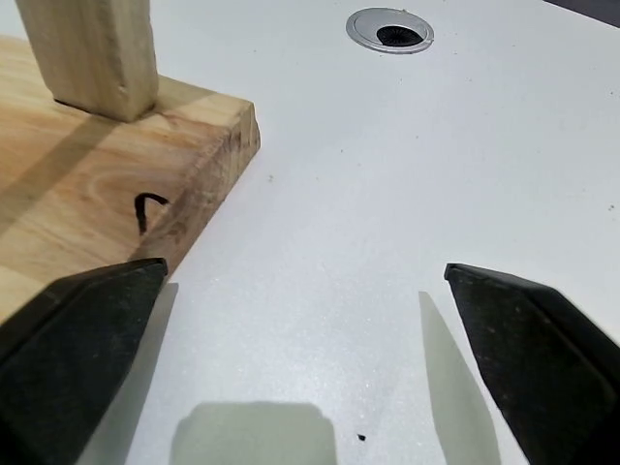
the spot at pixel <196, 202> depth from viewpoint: 12 centimeters
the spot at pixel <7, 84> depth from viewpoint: 14 centimeters
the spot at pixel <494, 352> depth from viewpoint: 8 centimeters
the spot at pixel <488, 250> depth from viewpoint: 12 centimeters
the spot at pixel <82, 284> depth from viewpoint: 7 centimeters
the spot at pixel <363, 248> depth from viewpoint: 12 centimeters
